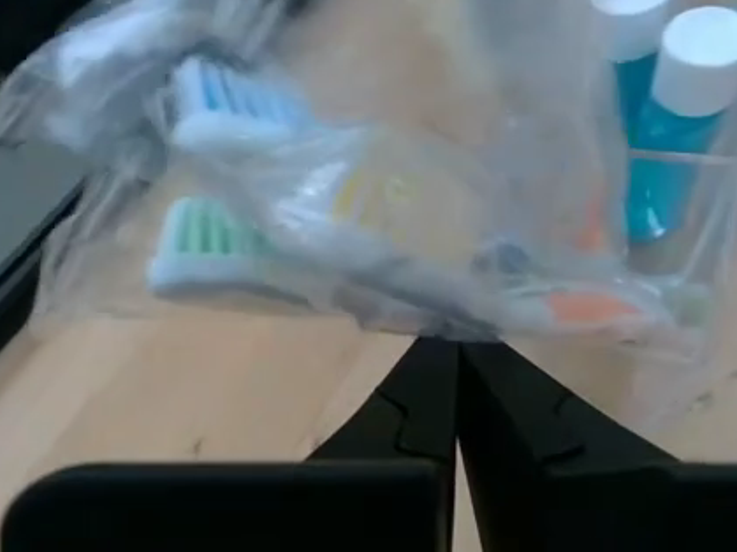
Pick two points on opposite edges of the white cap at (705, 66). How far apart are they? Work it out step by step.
Physical size: about 2.8 cm
Edges: (696, 116), (716, 7)
Size in pixels = sqrt((716 - 696)^2 + (116 - 7)^2) = 111 px
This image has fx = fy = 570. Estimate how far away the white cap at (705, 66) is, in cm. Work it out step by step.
Distance = focal length * physical size / size in pixels = 570 * 2.8 / 111 = 14.4 cm
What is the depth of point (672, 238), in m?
0.222
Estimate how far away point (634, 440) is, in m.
0.063
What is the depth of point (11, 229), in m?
1.592
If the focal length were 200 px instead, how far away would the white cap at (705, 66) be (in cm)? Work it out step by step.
Distance = focal length * physical size / size in pixels = 200 * 2.8 / 111 = 5.0 cm
